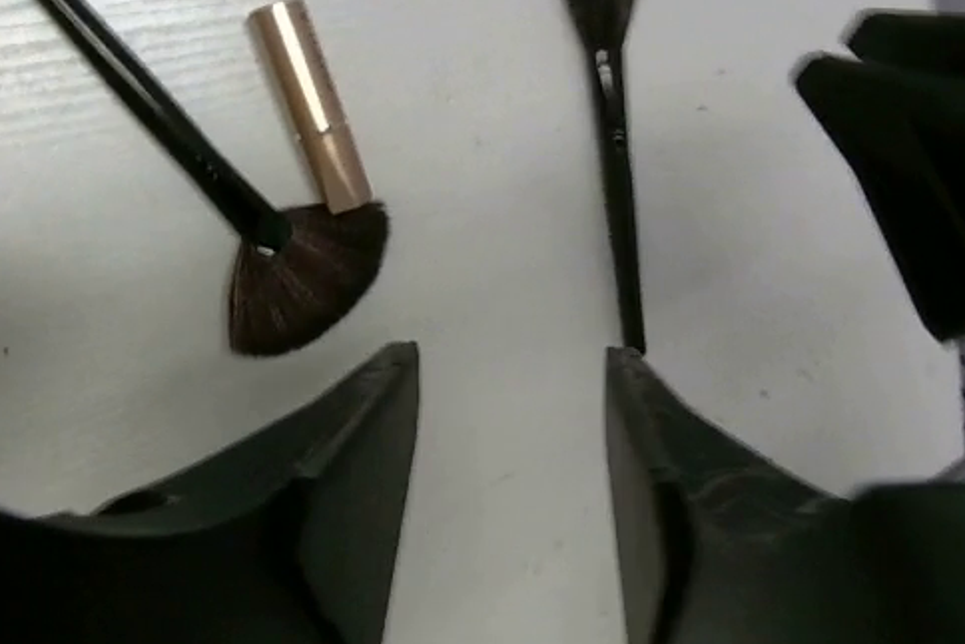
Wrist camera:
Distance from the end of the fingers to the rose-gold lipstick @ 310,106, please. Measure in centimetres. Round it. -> Around 18 centimetres to the rose-gold lipstick @ 310,106.
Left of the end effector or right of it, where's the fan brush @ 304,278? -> Hmm, left.
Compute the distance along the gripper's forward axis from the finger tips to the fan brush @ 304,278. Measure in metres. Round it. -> Estimated 0.11 metres.
